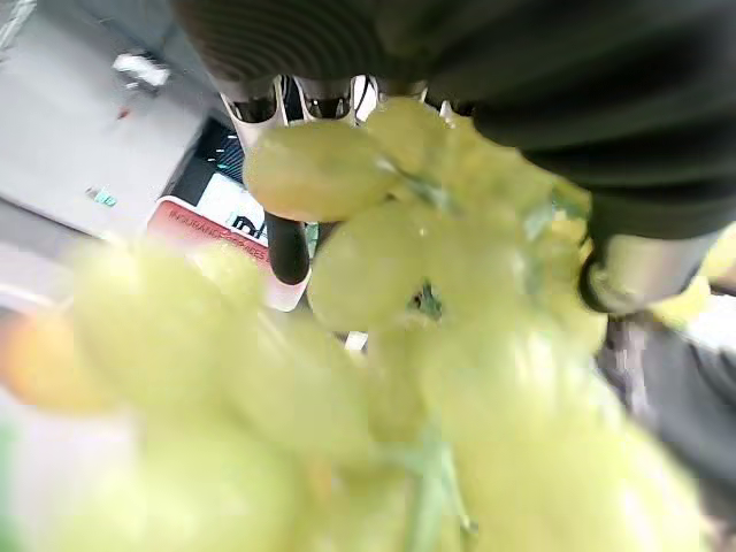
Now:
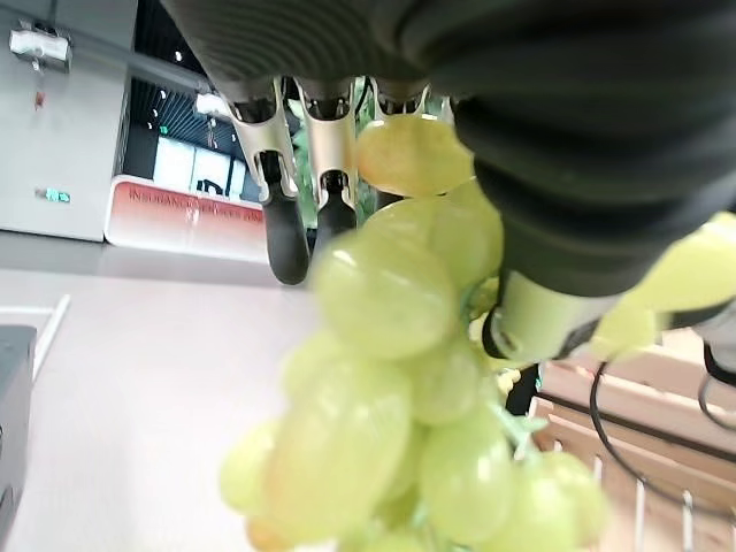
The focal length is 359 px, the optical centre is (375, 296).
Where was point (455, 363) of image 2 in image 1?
moved
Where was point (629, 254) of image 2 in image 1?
on the gripper
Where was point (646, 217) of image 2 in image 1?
on the gripper
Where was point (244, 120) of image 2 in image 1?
on the gripper
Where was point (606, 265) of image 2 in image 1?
on the gripper
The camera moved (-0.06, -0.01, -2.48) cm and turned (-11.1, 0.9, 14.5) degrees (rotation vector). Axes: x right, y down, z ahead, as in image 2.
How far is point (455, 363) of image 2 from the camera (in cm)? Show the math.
Same point in image 1: it moved, so can't triangulate
Estimated depth ~ 8.3 cm
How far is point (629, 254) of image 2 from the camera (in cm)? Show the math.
Same point in image 1: it moves with the camera, so can't triangulate
Estimated depth ~ 6.7 cm
